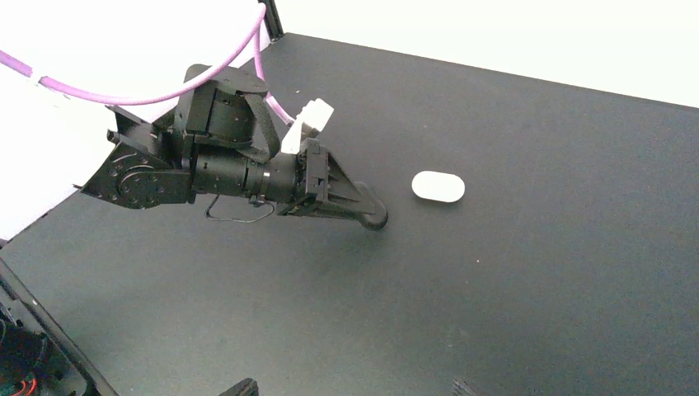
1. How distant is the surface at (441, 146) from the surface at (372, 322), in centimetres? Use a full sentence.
The distance from the surface at (372, 322) to the surface at (441, 146) is 28.6 centimetres.
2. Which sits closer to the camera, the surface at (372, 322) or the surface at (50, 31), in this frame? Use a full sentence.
In this photo, of the surface at (372, 322) and the surface at (50, 31), the one closer to the camera is the surface at (372, 322).
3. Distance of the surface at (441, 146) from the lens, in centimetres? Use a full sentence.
The image puts the surface at (441, 146) at a depth of 53.7 centimetres.
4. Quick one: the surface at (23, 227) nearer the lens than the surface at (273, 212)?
no
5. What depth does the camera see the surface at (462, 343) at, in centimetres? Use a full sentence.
The depth at the surface at (462, 343) is 35.5 centimetres.
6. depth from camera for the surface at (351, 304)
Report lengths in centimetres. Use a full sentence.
Along the camera's viewing axis, the surface at (351, 304) is 40.0 centimetres out.
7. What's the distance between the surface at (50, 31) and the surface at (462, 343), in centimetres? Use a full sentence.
The surface at (50, 31) and the surface at (462, 343) are 74.7 centimetres apart.
